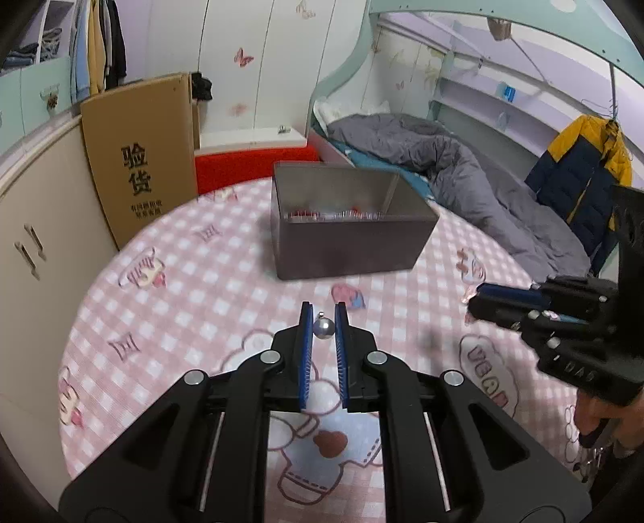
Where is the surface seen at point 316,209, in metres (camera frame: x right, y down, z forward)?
(-0.009, -0.045, 0.285)

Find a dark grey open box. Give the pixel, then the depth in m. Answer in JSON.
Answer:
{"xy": [346, 246], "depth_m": 0.204}

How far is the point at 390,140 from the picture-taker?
1.265 meters

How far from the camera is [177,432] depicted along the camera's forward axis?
43mm

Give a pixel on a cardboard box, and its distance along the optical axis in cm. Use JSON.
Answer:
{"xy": [141, 153], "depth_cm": 70.0}

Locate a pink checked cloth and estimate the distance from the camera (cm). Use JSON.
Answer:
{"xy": [193, 306], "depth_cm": 18.0}

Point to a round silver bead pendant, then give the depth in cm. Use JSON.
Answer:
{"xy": [323, 328], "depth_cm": 11.8}

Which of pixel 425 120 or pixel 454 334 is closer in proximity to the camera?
pixel 454 334

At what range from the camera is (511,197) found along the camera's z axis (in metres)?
0.969

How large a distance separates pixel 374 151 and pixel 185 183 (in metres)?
0.948

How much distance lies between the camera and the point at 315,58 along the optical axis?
4.259 ft

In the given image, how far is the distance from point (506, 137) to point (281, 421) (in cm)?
203.5

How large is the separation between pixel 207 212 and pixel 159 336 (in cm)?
16.0

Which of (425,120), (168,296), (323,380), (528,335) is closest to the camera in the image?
(528,335)

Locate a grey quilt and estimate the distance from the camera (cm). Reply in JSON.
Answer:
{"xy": [463, 173], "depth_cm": 87.7}

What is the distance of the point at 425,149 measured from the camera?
111.2 cm

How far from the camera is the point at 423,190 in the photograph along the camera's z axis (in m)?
1.087

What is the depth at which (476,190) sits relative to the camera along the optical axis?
782 millimetres

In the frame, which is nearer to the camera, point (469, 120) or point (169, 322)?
point (169, 322)

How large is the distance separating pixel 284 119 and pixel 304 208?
154.6 centimetres

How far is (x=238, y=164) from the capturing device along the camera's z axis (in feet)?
4.191

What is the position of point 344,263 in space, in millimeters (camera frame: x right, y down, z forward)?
(18, 13, 220)
